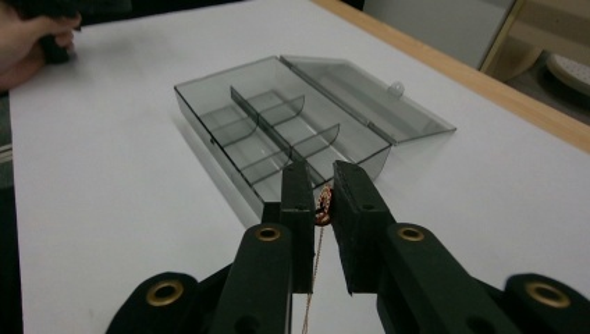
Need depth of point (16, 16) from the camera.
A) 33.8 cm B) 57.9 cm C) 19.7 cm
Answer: A)
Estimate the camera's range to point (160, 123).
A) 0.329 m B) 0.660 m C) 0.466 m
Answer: A)
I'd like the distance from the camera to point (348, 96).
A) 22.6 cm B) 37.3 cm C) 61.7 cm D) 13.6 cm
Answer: B)
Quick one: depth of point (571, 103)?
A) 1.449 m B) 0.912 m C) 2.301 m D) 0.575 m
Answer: A)
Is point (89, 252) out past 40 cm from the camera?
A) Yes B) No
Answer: B)
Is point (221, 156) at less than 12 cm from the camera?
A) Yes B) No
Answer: B)
